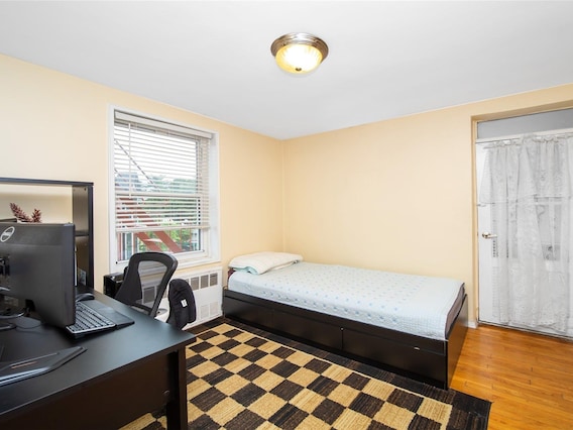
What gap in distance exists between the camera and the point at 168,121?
9.82 ft

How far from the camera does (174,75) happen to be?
2.35 m

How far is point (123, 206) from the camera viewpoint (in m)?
2.76

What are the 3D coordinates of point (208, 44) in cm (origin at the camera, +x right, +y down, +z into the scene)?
(-53, -115, 193)

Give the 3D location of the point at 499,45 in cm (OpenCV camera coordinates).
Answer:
(147, -116, 192)

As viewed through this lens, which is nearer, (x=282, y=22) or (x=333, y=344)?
(x=282, y=22)

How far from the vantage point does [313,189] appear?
4.15 meters

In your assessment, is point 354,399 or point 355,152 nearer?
point 354,399

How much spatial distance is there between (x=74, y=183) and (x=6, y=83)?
0.82 meters

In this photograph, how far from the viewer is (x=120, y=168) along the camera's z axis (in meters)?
2.73

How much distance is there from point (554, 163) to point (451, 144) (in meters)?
0.91

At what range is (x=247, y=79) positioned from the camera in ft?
7.91

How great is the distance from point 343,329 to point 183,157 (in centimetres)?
250

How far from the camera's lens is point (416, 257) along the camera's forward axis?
3.29 meters

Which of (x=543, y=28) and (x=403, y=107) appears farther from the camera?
(x=403, y=107)

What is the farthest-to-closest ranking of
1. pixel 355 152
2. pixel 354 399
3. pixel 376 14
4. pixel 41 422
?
pixel 355 152, pixel 354 399, pixel 376 14, pixel 41 422

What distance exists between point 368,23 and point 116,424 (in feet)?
7.54

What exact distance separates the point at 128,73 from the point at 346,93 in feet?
6.21

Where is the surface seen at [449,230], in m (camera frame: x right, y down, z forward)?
(1.80, 0.17, 3.09)

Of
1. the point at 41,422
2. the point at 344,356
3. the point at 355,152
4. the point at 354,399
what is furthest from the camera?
the point at 355,152

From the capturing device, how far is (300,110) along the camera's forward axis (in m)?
3.15

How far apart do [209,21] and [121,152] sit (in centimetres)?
162

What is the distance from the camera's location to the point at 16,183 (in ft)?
6.13
